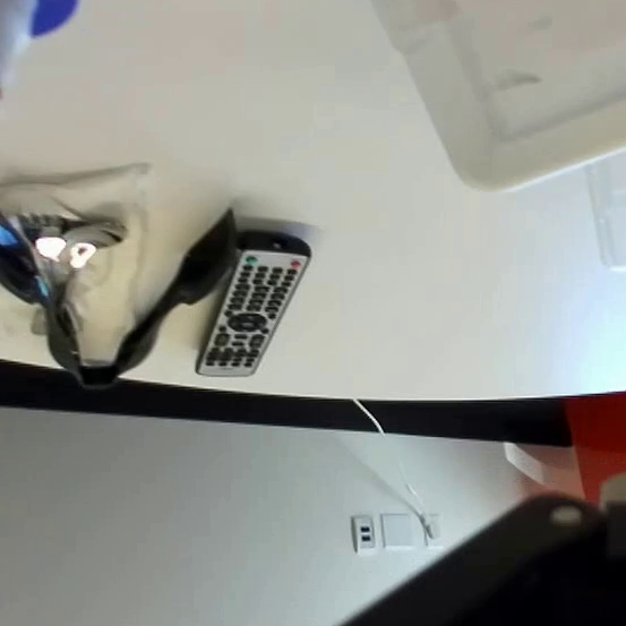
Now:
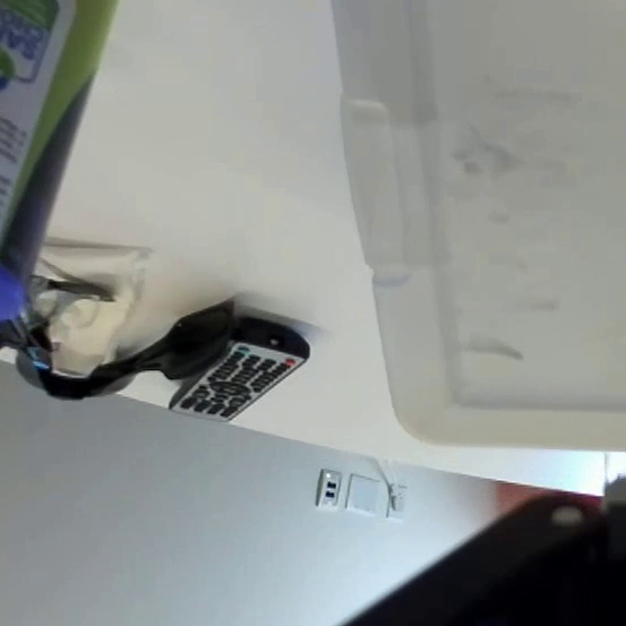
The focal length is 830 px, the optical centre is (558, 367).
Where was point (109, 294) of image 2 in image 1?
[118, 231]
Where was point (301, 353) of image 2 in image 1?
[304, 253]
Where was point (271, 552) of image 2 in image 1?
[324, 606]
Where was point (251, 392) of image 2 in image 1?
[268, 321]
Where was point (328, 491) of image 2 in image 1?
[364, 535]
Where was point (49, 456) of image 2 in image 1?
[86, 562]
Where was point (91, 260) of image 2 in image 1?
[96, 189]
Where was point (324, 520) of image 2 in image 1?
[362, 564]
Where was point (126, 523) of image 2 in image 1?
[177, 609]
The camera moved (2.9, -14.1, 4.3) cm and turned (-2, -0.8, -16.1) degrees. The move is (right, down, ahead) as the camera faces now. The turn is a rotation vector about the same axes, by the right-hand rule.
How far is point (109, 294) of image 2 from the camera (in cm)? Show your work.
Same point in image 1: (118, 231)
Lens distortion: small
Corrected for the turn = (118, 231) rotated by (2, 0.8, 16.1) degrees = (188, 87)
Disparity in y = 87 - 294 = -207 px
Pixels from centre = 87 - 367 = -280 px
Depth = (focal length * move down - pixels from centre * move ahead) / disparity = (830 * (-14.1) - (-280) * 4.3) / (-207) = (-11703 - (-1204)) / (-207) = -10499 / (-207) = 50.7 cm
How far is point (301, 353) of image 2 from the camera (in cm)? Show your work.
Same point in image 1: (304, 253)
Lens distortion: small
Corrected for the turn = (304, 253) rotated by (2, 0.8, 16.1) degrees = (360, 159)
Disparity in y = 159 - 353 = -194 px
Pixels from centre = 159 - 367 = -208 px
Depth = (focal length * move down - pixels from centre * move ahead) / disparity = (830 * (-14.1) - (-208) * 4.3) / (-194) = (-11703 - (-894.4)) / (-194) = -10808.6 / (-194) = 55.7 cm
